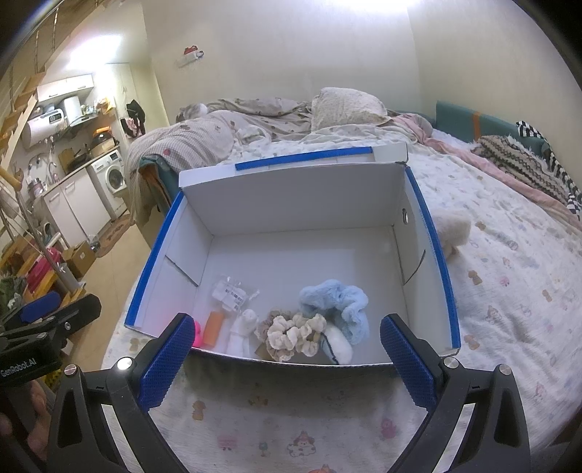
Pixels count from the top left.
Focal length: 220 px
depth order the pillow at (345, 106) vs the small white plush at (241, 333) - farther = pillow
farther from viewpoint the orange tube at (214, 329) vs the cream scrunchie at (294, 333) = orange tube
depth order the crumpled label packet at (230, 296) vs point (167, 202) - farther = point (167, 202)
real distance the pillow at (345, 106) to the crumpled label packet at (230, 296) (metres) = 1.152
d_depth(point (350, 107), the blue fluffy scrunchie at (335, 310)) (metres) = 0.737
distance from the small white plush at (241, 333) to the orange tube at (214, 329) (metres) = 0.050
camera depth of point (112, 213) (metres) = 2.154
